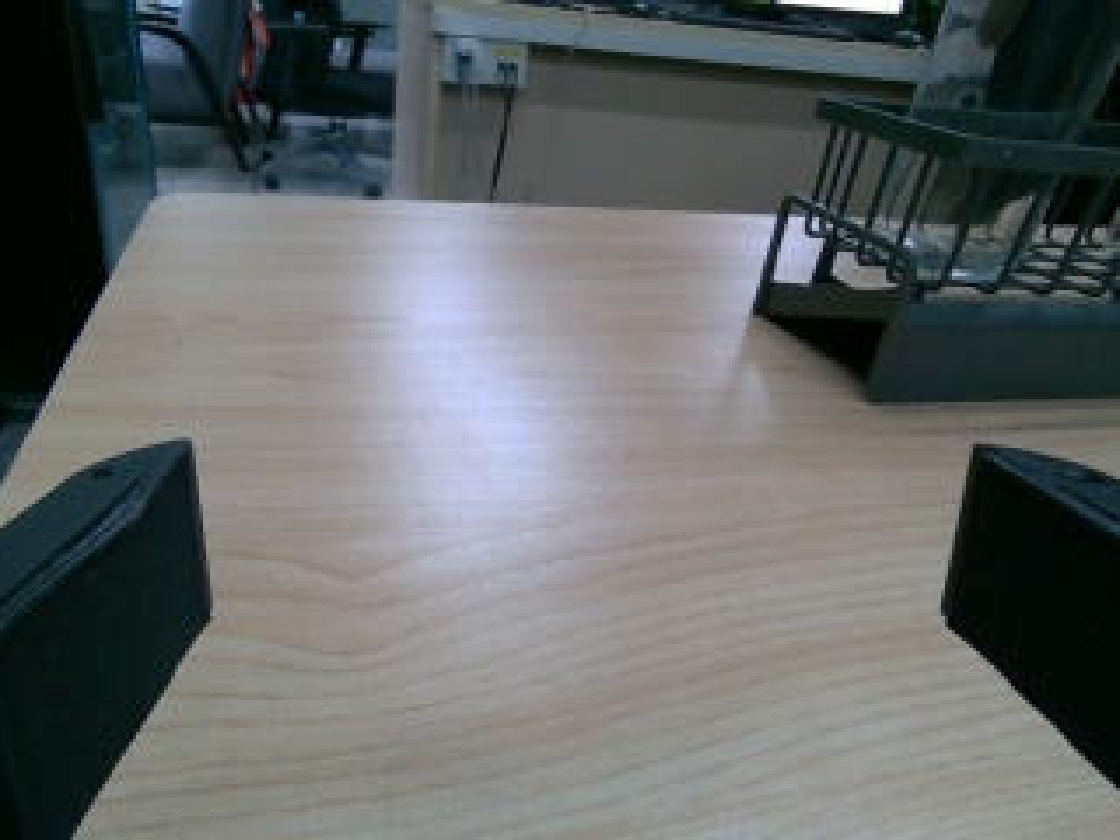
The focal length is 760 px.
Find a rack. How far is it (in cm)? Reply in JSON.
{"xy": [981, 299], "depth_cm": 30.3}
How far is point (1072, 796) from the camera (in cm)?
15.6
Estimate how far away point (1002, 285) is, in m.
0.298
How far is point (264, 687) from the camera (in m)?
0.161
